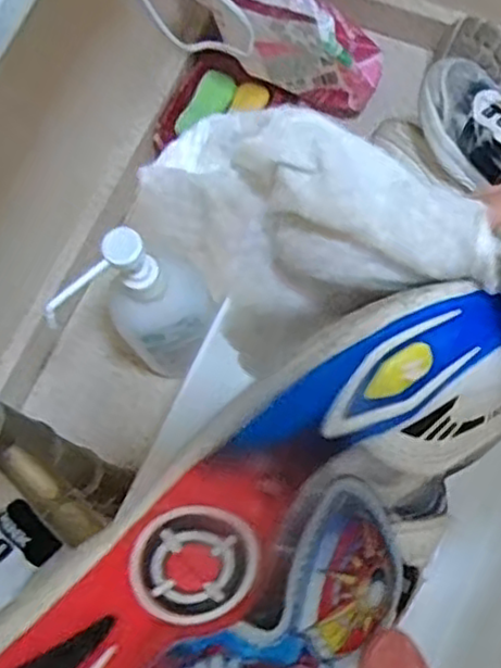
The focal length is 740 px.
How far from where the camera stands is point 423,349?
155mm

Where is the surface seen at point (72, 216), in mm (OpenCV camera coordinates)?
(-165, -104, 767)

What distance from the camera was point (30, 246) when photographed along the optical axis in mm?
740

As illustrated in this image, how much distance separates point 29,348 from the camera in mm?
747

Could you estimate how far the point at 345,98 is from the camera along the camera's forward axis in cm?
80.1

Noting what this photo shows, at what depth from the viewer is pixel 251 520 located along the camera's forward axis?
148 millimetres

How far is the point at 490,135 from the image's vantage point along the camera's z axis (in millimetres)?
612

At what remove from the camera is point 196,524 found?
0.147 metres

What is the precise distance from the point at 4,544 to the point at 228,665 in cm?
60.6

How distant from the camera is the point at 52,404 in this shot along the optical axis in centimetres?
73.5

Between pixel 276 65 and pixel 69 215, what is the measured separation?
0.247 metres

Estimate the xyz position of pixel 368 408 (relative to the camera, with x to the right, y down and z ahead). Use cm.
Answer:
(2.5, 1.6, 15.1)

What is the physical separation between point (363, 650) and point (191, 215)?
0.362 feet

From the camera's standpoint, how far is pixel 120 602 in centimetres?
14.8

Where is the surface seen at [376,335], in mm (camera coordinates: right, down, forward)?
(26, 1, 150)
